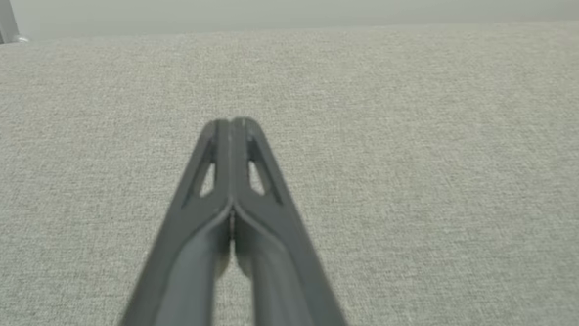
In the real scene, the spot at <180, 125> and the spot at <104, 19> are separated by 0.459 m, point to point.
The camera sees the spot at <119, 72> at a depth of 0.383 m.
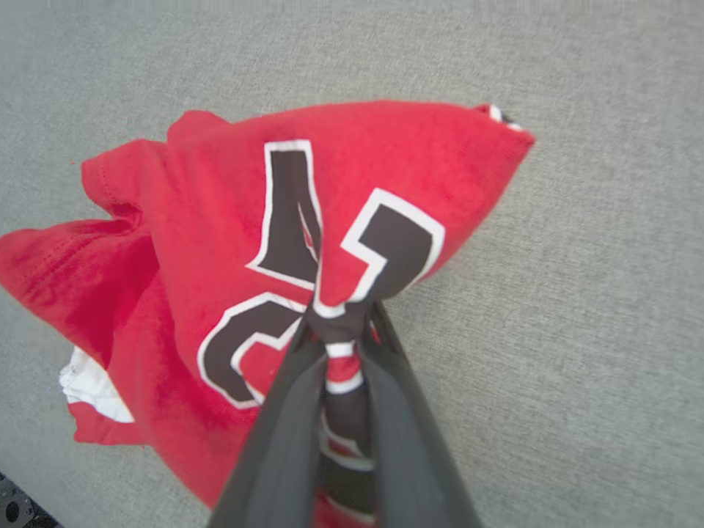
In the real scene, the spot at <618, 160> and the spot at <616, 93> are separated by 0.039 m, point to point.
The camera sees the spot at <657, 465> at a depth of 0.144 m.
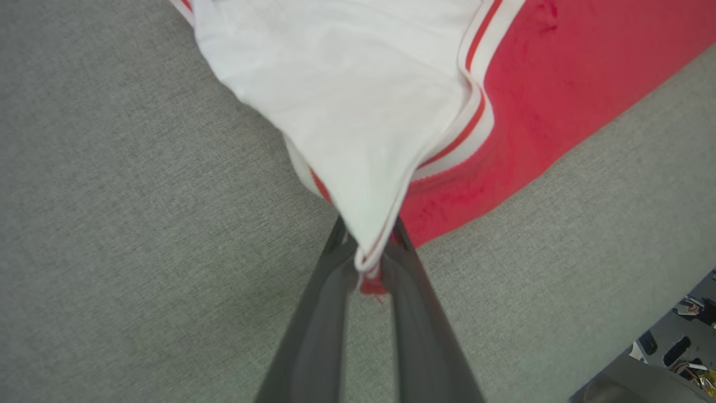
In the real scene, the spot at <396, 47> and the spot at <521, 51> are separated by 0.067 m, point to point.
The camera sees the spot at <82, 59> at a depth of 0.128 m.
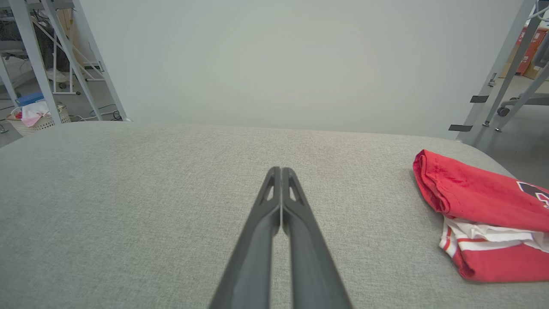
In the real scene, the spot at <398, 286> and the spot at <61, 91> are separated by 3.112 m, point to point.
The camera sees the spot at <402, 228> at a depth of 0.243 m.
